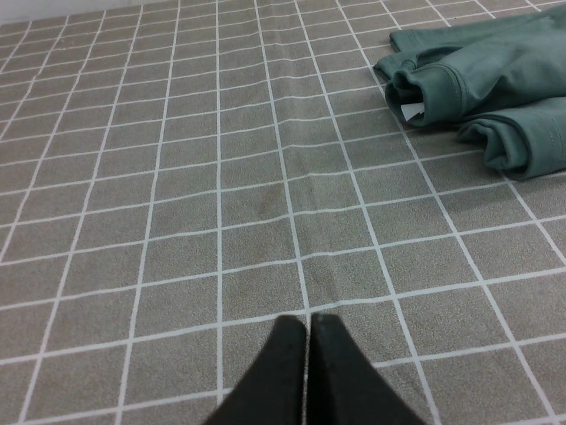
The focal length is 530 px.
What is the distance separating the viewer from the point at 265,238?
33.4 centimetres

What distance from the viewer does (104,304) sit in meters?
0.308

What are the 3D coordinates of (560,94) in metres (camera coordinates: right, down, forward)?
(0.191, -0.081, 0.365)

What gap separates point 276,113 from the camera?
45.4 centimetres

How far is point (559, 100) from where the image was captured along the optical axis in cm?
35.4

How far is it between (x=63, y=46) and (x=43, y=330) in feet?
1.412

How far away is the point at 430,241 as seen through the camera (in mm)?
315

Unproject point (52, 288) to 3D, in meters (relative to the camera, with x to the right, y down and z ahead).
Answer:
(-0.139, 0.046, 0.325)

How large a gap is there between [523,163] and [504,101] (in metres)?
0.063

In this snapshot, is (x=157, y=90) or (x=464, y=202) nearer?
(x=464, y=202)

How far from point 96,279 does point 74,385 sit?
73 millimetres

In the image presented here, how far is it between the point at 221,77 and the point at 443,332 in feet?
1.137

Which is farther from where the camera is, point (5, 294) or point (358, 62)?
point (358, 62)

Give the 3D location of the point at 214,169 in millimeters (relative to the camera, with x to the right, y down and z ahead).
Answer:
(-51, -32, 400)

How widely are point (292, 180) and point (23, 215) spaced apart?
19.2 cm

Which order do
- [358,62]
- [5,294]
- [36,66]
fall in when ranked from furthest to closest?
[36,66] → [358,62] → [5,294]

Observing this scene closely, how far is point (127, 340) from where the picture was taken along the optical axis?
0.940ft

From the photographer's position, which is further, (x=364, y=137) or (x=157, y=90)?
(x=157, y=90)

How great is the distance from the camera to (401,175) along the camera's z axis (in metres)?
0.367

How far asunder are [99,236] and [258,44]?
302mm

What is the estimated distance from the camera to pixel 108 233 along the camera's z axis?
1.173 ft

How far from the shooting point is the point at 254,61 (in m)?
0.538

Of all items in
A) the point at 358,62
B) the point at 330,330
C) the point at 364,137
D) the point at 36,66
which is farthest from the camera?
the point at 36,66
